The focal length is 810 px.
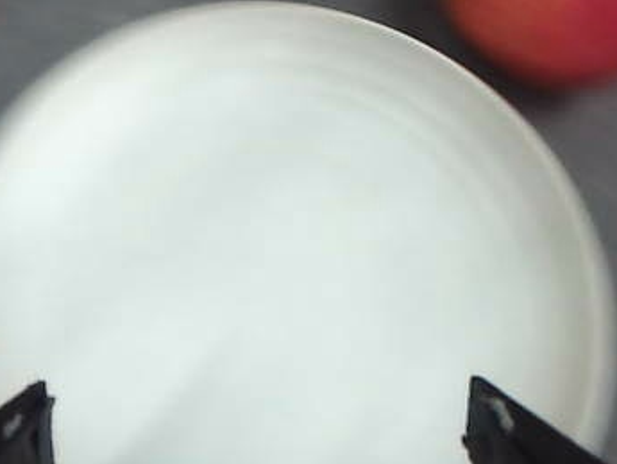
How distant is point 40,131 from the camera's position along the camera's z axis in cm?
27.3

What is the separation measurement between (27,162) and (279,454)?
128 millimetres

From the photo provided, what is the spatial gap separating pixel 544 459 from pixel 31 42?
0.27 meters

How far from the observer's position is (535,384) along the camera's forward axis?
0.881 ft

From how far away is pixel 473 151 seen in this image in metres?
0.29

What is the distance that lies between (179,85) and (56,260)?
0.252 ft

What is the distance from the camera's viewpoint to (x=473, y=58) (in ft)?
1.04

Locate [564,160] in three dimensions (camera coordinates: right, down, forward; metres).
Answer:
(0.094, -0.027, 0.307)

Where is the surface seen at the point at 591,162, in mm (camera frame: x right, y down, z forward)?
(104, -26, 307)

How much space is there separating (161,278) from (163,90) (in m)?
0.07

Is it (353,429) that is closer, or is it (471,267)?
(353,429)

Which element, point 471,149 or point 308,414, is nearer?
point 308,414

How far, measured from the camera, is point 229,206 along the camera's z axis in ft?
0.94

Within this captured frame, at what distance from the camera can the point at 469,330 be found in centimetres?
27.8

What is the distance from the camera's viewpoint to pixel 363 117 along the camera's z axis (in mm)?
298

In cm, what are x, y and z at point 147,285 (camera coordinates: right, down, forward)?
(-5.5, 1.8, 27.6)

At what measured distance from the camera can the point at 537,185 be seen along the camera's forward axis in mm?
282

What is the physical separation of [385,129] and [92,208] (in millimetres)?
109

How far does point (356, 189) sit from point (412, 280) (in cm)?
3.8

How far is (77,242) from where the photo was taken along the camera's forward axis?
0.28m

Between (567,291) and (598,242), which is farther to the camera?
(598,242)
